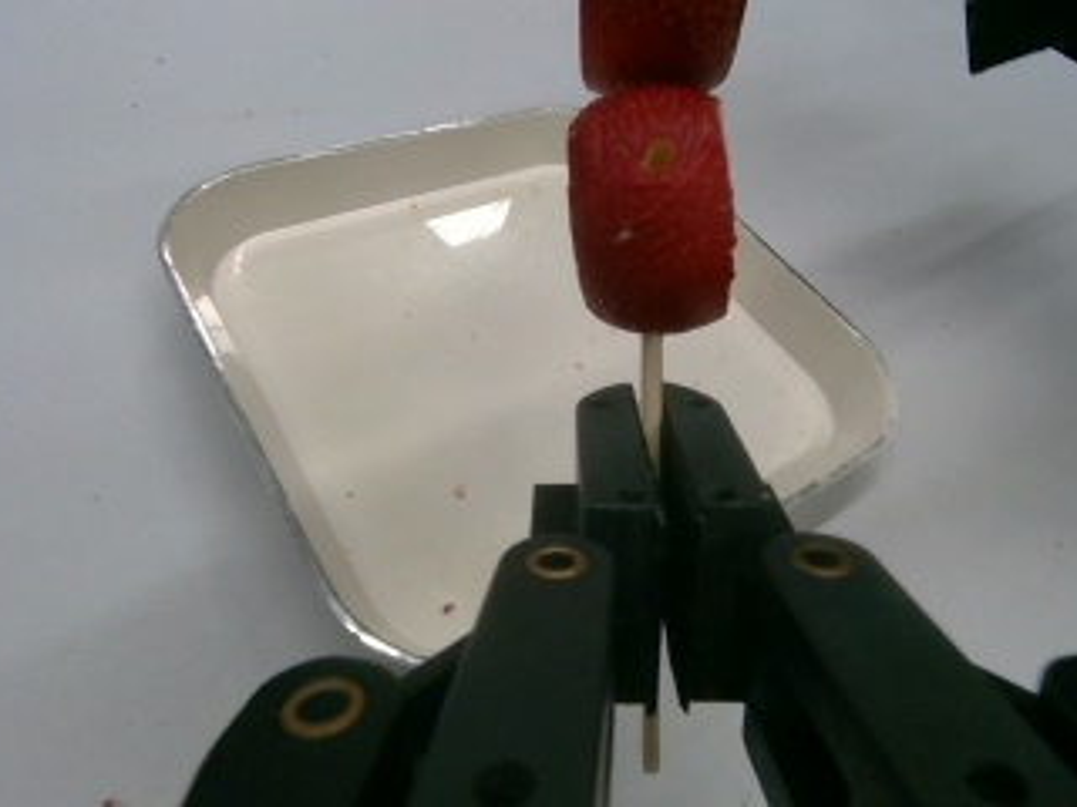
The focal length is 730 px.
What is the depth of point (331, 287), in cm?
19.5
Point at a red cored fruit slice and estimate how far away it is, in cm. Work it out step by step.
Position in the image: (651, 193)
Edge pixels: (642, 90), (660, 331)
Apparent size = √((660 − 642)² + (331 − 90)²) = 242 px
True size ≈ 2.7 cm
Distance = focal length × true size ÷ apparent size = 730 × 2.7 ÷ 242 = 8.1 cm
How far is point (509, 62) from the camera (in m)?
0.29
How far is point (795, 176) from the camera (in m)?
0.28
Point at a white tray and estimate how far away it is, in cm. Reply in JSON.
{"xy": [368, 260], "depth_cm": 20.4}
